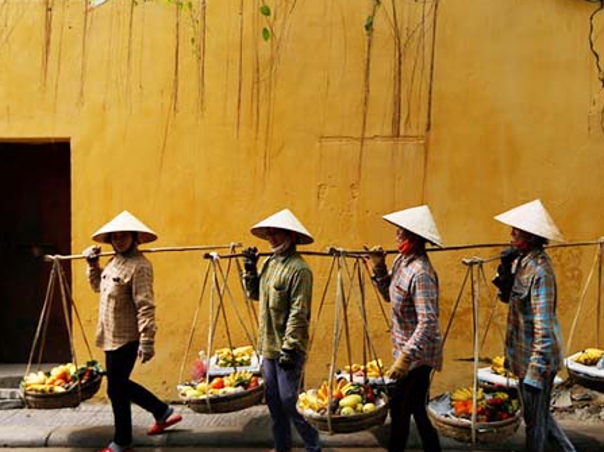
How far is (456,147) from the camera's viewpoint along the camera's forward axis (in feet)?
19.4

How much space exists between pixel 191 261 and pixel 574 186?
3.55 metres

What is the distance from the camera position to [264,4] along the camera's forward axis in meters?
6.23

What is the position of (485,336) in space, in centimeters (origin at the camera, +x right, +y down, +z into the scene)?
(167, 101, 587)

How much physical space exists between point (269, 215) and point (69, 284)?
2.56m

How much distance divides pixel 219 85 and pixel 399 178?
186 cm

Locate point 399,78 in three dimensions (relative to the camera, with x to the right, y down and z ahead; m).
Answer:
(0.89, -1.35, 6.03)

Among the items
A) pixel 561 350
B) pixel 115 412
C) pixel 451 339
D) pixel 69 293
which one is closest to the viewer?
pixel 561 350

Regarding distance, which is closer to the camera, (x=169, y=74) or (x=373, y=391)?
(x=373, y=391)

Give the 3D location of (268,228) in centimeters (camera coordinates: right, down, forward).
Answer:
(-22, 2, 455)

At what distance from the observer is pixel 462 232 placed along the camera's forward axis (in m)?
5.88

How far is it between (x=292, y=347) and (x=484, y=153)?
9.03 ft

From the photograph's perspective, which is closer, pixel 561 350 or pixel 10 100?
pixel 561 350

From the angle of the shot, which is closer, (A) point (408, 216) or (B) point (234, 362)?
(A) point (408, 216)

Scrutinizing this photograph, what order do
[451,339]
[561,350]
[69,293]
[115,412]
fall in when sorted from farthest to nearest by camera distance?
[69,293] > [451,339] > [115,412] > [561,350]

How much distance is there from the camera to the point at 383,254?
4.37 metres

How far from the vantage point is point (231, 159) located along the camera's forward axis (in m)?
6.21

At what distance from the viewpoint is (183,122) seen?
247 inches

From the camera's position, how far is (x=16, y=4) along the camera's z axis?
6.54 metres

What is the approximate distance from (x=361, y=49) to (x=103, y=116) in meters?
2.45

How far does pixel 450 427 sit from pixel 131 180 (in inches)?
149

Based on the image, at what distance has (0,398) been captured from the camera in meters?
6.28

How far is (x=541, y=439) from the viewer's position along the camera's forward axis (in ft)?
13.0
